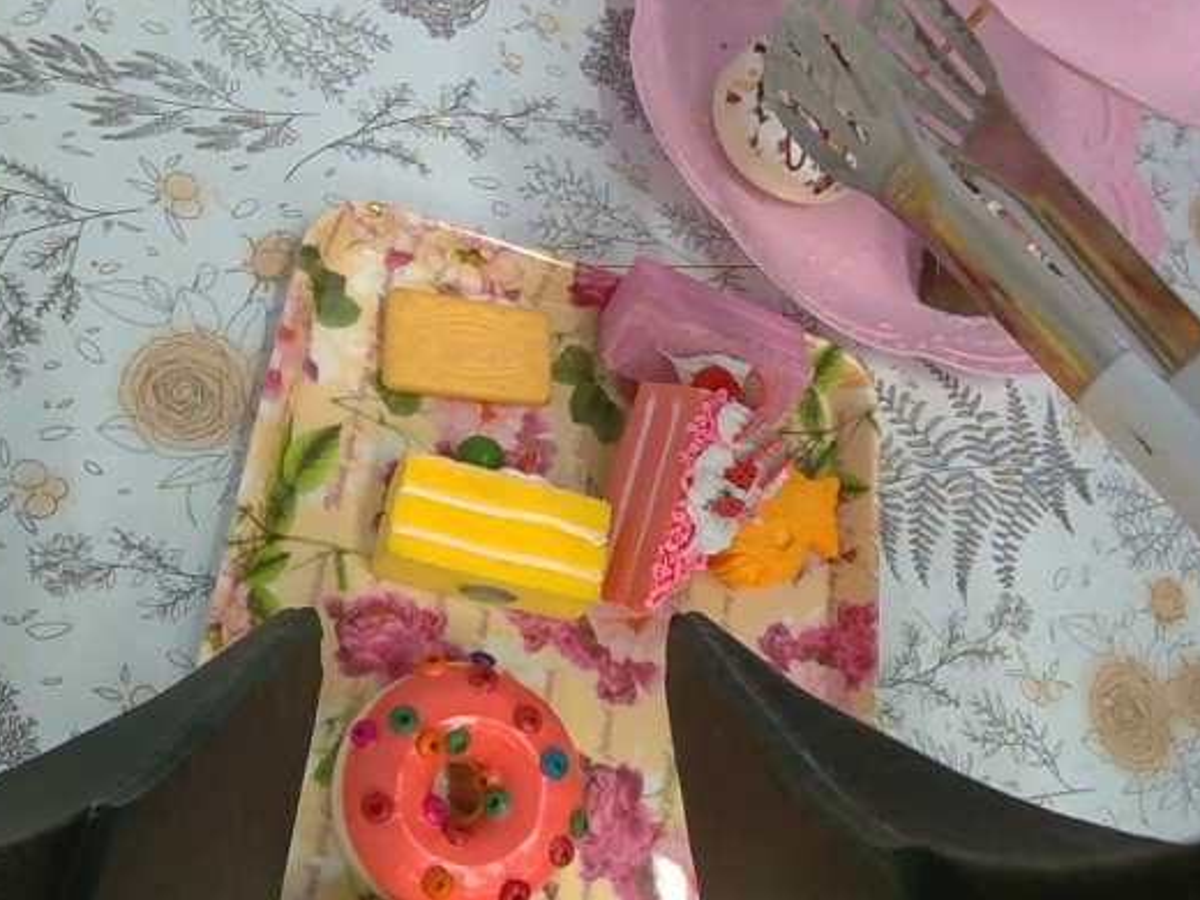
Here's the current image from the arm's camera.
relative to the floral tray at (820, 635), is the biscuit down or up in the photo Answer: up
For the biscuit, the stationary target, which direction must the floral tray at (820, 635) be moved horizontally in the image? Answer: left
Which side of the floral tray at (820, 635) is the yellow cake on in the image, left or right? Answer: left
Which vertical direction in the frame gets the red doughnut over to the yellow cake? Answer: up
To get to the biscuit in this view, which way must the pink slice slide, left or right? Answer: left
